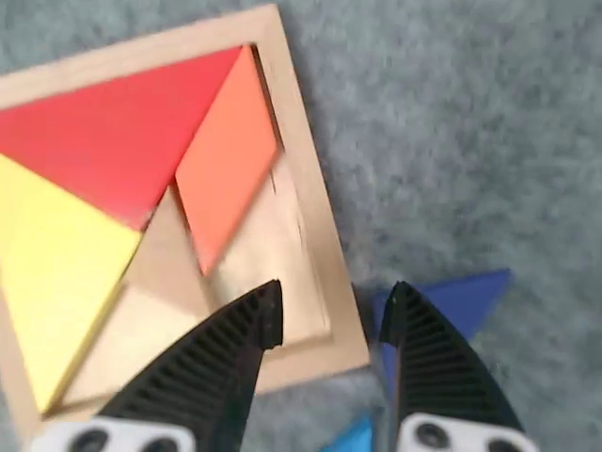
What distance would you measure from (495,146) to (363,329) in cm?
7.9

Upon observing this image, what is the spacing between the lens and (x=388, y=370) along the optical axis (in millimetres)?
152

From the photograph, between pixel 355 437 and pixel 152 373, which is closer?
pixel 152 373

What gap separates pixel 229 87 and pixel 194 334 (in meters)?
0.083

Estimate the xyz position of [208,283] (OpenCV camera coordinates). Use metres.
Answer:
(-0.031, 0.022, 0.150)

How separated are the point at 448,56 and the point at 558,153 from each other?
52 mm

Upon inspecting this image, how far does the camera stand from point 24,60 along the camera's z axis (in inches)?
5.89

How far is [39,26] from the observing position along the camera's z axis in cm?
14.9

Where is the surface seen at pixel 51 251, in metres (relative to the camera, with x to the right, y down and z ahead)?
(-0.084, 0.010, 0.147)

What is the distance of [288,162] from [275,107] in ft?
0.061

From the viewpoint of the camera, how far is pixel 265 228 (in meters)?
0.150

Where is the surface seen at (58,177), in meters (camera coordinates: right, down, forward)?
(-0.080, -0.015, 0.145)

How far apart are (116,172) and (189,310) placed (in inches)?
2.09

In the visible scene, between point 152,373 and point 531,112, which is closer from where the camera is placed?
point 152,373

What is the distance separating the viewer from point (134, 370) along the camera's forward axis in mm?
153

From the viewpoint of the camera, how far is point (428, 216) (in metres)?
0.151

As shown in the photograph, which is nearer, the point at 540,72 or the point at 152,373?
the point at 152,373

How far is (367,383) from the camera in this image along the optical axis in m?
0.154

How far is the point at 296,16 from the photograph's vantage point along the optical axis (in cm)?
14.8

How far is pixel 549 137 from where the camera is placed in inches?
5.91
